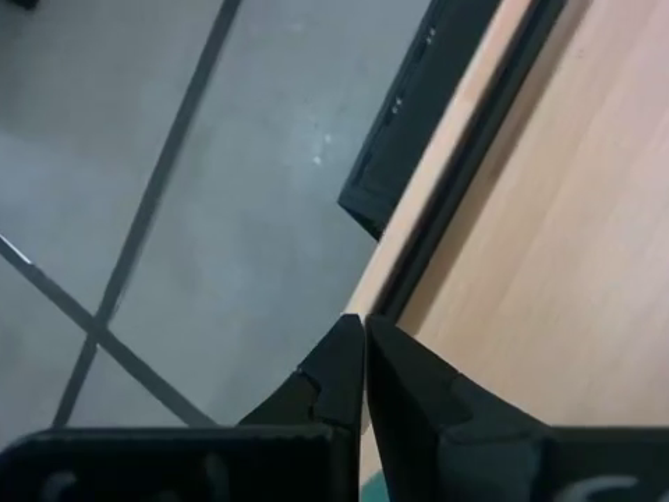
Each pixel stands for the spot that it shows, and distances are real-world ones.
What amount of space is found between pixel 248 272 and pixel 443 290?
48.50 inches

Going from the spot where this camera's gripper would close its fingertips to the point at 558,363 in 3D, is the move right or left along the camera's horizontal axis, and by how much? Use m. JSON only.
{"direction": "right", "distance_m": 0.083}

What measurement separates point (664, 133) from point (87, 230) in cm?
186.9

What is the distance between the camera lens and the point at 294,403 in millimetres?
64

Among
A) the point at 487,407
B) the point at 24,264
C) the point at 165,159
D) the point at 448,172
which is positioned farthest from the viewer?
the point at 24,264

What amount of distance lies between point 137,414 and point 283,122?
1120mm

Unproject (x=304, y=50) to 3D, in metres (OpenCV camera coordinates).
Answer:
(-0.091, -0.602, 1.358)

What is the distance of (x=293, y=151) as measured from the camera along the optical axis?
1.35m

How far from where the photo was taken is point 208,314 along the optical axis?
1.45 meters

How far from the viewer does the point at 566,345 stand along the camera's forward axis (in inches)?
7.13

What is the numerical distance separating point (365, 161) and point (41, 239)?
1.66 meters

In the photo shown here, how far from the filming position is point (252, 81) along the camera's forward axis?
56.10 inches

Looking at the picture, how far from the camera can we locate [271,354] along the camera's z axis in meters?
1.34

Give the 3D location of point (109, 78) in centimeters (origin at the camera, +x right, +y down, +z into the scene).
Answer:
(-86.0, -65.7, 169.2)

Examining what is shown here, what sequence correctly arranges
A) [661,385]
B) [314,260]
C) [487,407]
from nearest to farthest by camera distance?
[487,407], [661,385], [314,260]

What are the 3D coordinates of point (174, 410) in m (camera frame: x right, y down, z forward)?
(-0.535, 0.534, 1.483)

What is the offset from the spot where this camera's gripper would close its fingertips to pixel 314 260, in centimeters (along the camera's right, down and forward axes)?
(-6.7, 0.6, 119.4)

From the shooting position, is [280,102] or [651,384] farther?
[280,102]

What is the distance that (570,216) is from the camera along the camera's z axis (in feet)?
0.60

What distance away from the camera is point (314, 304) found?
1295 mm

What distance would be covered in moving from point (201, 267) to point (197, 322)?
0.18 metres

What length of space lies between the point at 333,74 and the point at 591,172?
1.24 m

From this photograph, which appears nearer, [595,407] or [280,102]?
[595,407]

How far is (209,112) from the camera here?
58.60 inches

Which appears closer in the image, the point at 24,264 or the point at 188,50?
the point at 188,50

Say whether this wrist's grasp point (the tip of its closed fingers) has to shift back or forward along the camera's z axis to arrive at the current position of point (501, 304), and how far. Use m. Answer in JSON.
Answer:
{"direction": "forward", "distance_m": 0.082}

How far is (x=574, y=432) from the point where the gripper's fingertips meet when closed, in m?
0.07
